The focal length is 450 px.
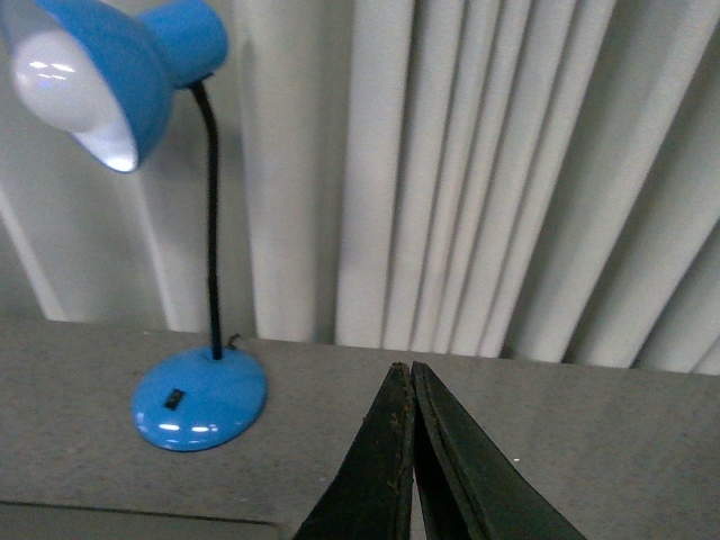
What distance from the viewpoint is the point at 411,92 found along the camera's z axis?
0.388 meters

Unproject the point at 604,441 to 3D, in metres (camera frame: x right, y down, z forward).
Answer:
(0.266, 0.182, 0.485)

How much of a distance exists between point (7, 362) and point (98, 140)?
1.229ft

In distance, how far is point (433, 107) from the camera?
1.268 feet

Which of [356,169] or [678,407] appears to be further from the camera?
[678,407]

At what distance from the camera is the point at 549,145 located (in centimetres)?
40.5

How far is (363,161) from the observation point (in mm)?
428

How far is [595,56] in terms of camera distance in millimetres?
360

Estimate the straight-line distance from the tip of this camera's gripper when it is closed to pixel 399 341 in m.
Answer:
0.475

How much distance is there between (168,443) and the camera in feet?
1.429

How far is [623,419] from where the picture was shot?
51.4 centimetres

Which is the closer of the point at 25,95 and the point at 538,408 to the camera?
the point at 25,95

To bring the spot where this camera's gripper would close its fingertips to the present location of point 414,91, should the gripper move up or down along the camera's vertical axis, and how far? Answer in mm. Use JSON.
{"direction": "up", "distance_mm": 181}

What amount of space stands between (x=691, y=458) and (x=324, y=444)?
0.392 meters

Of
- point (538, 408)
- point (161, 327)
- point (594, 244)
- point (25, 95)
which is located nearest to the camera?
point (25, 95)

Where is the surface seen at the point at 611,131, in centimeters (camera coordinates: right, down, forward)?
(23.8, -13.7, 42.2)

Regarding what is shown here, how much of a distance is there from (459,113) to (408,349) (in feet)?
1.006

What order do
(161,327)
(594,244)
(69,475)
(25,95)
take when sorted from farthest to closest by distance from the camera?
1. (161,327)
2. (594,244)
3. (69,475)
4. (25,95)

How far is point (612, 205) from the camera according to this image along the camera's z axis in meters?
0.446

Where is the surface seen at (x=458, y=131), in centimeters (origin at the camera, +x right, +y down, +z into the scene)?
(8.7, -12.9, 39.9)

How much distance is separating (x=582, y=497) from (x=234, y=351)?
398 millimetres

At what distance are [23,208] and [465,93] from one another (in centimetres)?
47.5

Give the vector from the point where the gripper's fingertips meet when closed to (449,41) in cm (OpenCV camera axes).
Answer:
(6.2, -20.8, 25.2)

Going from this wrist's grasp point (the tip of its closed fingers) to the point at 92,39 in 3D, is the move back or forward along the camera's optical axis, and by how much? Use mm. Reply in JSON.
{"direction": "forward", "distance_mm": 145}

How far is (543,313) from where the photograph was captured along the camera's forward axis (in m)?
0.554

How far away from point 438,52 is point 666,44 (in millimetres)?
190
